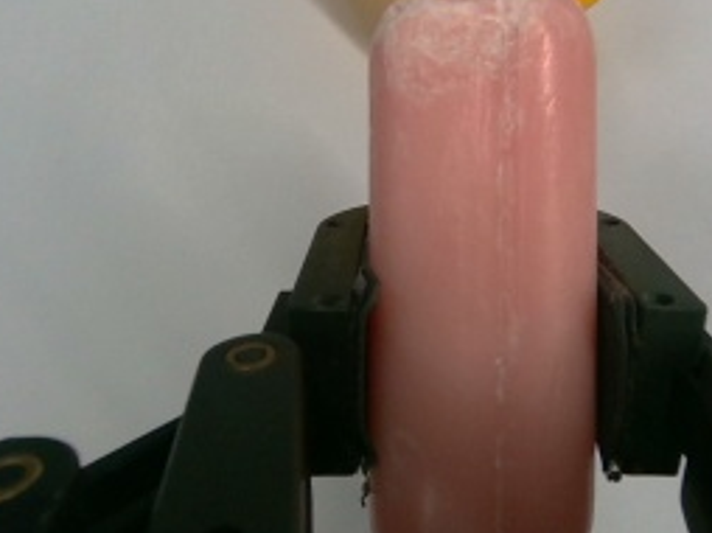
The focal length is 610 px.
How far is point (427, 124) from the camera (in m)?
0.074
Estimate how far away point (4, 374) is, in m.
0.209
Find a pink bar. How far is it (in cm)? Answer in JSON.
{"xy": [480, 231], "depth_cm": 7.4}
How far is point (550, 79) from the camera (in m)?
0.072
